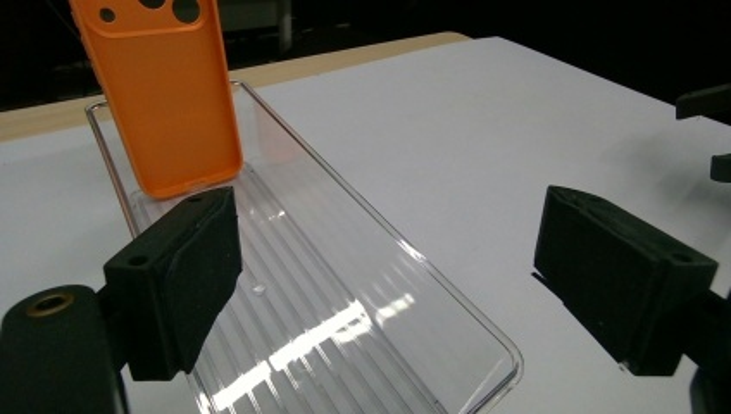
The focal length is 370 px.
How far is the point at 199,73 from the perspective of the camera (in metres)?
0.25

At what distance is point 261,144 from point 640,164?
1.281 ft

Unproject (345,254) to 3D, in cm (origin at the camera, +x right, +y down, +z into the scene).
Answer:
(-1.2, 3.2, 25.3)

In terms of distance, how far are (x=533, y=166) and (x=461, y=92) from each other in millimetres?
157

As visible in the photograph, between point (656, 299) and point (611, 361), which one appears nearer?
point (656, 299)

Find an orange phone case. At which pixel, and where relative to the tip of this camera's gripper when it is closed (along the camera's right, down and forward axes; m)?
[162,95], offset (-0.141, -0.079, 0.129)

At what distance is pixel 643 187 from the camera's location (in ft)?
1.18

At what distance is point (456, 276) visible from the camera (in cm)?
24.9

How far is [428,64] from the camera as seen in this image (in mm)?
527

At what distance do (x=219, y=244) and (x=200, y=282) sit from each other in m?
0.01

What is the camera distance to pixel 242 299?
21.7 centimetres

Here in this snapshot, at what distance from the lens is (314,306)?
22.0 cm

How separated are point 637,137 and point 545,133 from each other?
122 millimetres

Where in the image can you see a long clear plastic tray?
[328, 292]

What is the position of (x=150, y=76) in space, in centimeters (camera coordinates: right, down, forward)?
(-13.3, -8.1, 23.2)

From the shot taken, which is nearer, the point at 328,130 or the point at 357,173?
the point at 357,173

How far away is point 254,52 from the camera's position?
2.05 metres

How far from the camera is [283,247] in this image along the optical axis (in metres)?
0.25

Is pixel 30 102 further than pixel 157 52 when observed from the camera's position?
Yes
